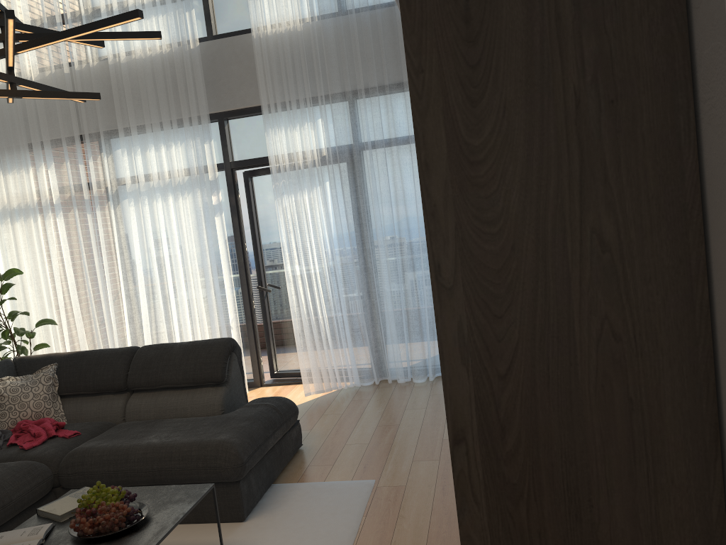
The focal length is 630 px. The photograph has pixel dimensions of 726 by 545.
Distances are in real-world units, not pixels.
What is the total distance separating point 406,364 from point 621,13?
467 cm

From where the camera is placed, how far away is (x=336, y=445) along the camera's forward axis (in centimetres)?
400

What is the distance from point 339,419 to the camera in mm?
4539

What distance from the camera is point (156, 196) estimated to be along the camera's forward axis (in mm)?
5520

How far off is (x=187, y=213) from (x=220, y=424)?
2.61 metres

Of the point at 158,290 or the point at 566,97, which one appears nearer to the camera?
the point at 566,97

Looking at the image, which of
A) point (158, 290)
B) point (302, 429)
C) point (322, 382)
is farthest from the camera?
point (158, 290)

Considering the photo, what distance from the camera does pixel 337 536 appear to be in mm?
2808

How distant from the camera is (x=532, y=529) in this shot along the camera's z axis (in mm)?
798

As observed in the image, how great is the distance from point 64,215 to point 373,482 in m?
3.95

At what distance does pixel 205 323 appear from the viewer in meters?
5.58

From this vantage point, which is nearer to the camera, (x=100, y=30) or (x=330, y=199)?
(x=100, y=30)

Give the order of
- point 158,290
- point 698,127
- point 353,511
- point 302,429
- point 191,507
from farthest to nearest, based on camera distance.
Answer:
point 158,290, point 302,429, point 353,511, point 191,507, point 698,127

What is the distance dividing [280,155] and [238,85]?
780 millimetres

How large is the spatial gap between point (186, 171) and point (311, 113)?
1254 millimetres

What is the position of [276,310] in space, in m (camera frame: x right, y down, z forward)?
(-0.82, 0.36, 5.91)

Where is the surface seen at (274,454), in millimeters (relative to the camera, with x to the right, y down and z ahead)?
(-499, 1019, 3523)

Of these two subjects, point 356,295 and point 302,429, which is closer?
point 302,429

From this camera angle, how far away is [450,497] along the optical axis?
10.1 ft

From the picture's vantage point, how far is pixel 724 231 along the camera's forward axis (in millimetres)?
683

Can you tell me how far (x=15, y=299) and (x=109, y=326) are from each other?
818 millimetres

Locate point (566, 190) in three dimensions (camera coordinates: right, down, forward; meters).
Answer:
(0.24, -0.10, 0.75)

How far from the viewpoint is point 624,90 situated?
2.39ft
